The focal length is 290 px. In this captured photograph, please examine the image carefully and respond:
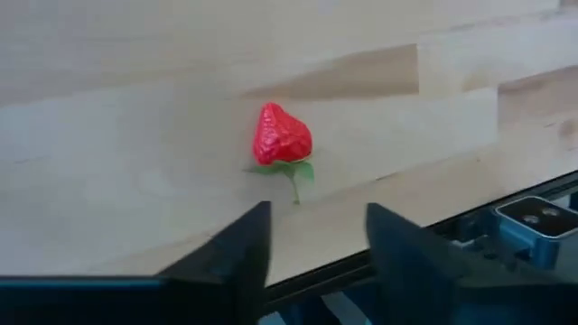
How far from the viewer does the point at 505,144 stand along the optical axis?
0.23 metres

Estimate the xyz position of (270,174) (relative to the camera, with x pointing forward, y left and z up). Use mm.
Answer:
(176, 12, -6)

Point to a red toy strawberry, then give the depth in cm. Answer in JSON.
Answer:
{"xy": [282, 135], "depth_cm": 15.0}

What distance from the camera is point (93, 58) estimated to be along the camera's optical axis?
13.5 centimetres

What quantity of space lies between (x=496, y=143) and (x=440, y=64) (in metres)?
0.09

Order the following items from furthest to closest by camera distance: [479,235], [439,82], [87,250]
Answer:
[479,235] > [439,82] > [87,250]

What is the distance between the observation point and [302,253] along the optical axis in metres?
0.20

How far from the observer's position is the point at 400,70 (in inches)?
7.30

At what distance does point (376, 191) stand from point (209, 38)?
14.1 centimetres

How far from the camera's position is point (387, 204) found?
0.684 feet

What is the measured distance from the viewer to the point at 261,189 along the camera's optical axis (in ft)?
0.58

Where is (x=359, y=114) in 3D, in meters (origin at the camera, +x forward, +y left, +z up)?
(0.184, -0.044, 0.032)

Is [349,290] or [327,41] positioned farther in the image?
[349,290]

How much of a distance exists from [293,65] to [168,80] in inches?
2.65

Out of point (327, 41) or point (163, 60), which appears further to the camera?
point (327, 41)

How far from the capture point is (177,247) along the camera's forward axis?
17.0cm

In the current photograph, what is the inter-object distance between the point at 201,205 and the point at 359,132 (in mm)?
107

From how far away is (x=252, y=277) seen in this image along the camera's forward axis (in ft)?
0.23
